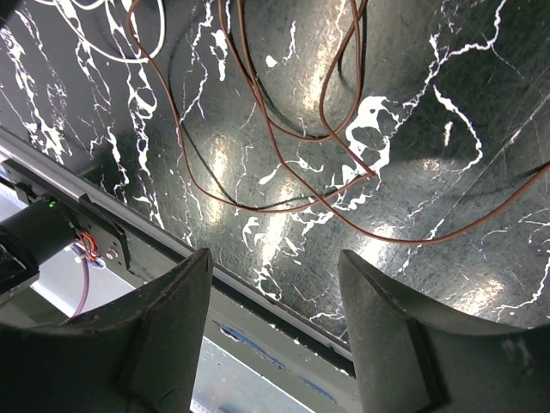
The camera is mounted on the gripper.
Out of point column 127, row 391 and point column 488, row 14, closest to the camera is point column 127, row 391.
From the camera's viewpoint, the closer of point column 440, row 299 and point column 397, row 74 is point column 397, row 74.
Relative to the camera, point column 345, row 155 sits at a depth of 18 cm.
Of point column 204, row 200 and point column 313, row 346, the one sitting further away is point column 313, row 346.
